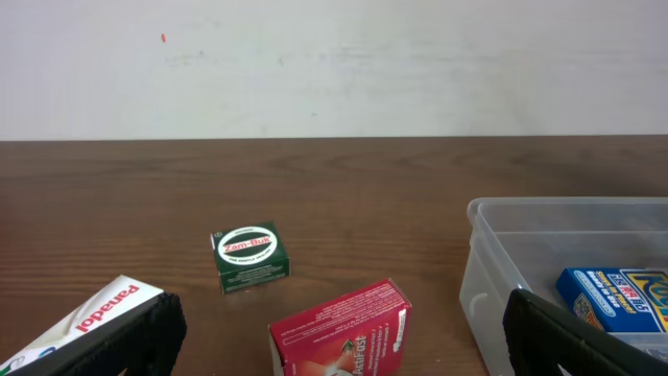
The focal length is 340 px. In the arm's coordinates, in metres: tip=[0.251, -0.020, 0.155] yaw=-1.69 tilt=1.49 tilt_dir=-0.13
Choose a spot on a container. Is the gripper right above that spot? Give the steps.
Container: pixel (490, 271)
Going straight down, the gripper lands: below the picture
Offset right in the picture ≈ 0.105 m
Offset up in the picture ≈ 0.098 m
Picture right, in the arm's axes = (cos(yaw), sin(yaw)) = (cos(-1.69), sin(-1.69)) = (-0.119, -0.993)
Picture up, in the arm's axes = (-sin(yaw), cos(yaw)) = (0.993, -0.119)
Move = offset right × picture right + offset up × picture up = 0.105 × (-0.119, -0.993) + 0.098 × (0.993, -0.119) = (0.085, -0.116) m
Goal = tip + move = (0.251, -0.020) + (0.085, -0.116) = (0.336, -0.136) m
Distance to move = √(0.085² + (-0.116)²) = 0.144 m
Lined up (within 0.02 m)? 0.144 ≥ 0.02, so no
